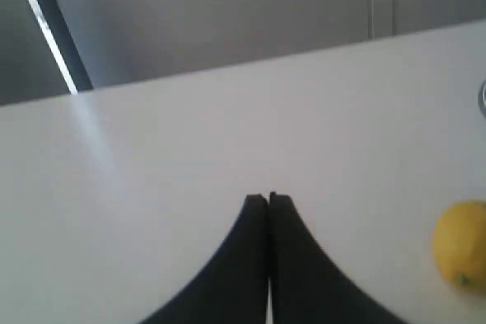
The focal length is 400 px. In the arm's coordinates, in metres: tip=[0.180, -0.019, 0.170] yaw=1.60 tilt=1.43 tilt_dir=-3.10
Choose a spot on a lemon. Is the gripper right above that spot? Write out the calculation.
Lemon: at (478, 246)
Spot straight below the gripper: below the image
Gap right in the image ≈ 0.122 m
Gap up in the image ≈ 0.100 m
Image right, in the arm's axes = (cos(yaw), sin(yaw)) = (cos(1.60), sin(1.60)) = (-0.029, 1.000)
Image up, in the arm's axes = (-sin(yaw), cos(yaw)) = (-1.000, -0.029)
Move = gap right · image right + gap up · image up = 0.122 · (-0.029, 1.000) + 0.100 · (-1.000, -0.029) = (-0.104, 0.119) m
New position = tip + move = (0.180, -0.019) + (-0.104, 0.119) = (0.076, 0.100) m
Length of the move = √((-0.104)² + 0.119²) = 0.158 m
Lined up (within 0.02 m)? 0.158 ≥ 0.02, so no
